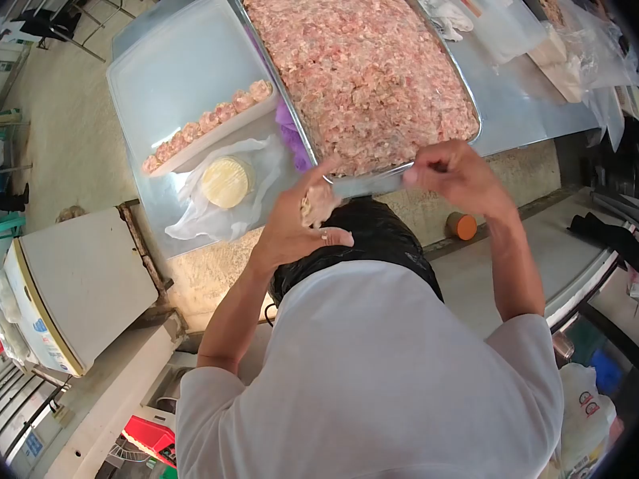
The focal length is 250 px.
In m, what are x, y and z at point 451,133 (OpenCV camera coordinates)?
(0.234, -0.182, 0.354)

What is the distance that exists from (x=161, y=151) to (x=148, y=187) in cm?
15.5

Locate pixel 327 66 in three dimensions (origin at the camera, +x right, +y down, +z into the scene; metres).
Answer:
(0.018, -0.281, 0.328)

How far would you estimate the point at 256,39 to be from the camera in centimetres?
30.4

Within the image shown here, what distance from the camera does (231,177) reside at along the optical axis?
15.55 inches

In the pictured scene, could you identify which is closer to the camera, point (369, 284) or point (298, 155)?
point (369, 284)

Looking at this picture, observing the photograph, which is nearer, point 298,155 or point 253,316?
point 253,316

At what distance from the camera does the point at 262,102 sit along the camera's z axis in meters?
0.348

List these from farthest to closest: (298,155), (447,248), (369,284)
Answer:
1. (447,248)
2. (298,155)
3. (369,284)

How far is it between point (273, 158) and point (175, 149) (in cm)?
18.4

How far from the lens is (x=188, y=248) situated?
1.634ft

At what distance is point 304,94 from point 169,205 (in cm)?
37.2

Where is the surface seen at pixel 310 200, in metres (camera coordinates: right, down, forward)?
(-0.010, -0.044, 0.278)

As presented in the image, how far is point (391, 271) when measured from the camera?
13.54 inches

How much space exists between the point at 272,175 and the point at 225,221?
137 mm

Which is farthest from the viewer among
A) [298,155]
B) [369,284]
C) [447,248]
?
[447,248]

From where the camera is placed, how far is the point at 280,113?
38.8 centimetres

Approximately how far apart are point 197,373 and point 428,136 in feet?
1.649

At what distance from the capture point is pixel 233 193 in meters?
0.403

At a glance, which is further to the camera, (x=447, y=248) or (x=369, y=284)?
(x=447, y=248)

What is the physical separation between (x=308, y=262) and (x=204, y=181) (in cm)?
23.9

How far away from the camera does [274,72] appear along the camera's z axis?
12.82 inches

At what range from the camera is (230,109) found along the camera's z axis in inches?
13.52
